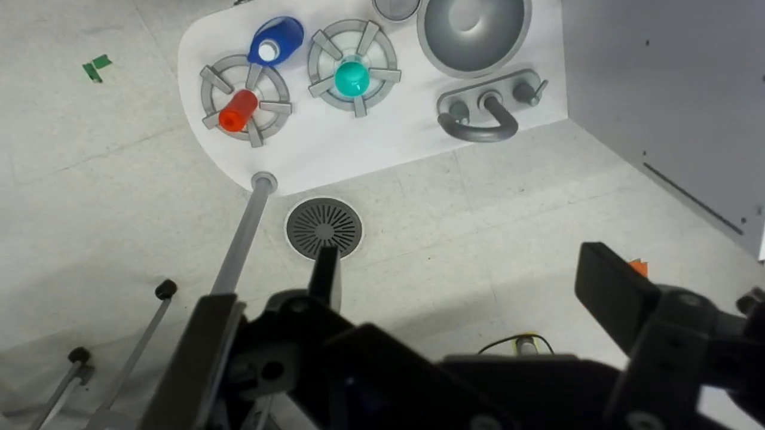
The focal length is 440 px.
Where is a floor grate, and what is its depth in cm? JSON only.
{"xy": [324, 227], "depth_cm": 129.1}
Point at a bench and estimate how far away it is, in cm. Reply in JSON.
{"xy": [376, 140], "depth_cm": 70.4}
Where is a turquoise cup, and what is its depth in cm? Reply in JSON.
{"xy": [352, 79], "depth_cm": 57.2}
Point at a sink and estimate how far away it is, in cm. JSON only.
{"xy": [487, 50], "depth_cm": 66.4}
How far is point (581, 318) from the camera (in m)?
1.518
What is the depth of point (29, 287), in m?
1.344
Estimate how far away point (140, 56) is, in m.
1.031
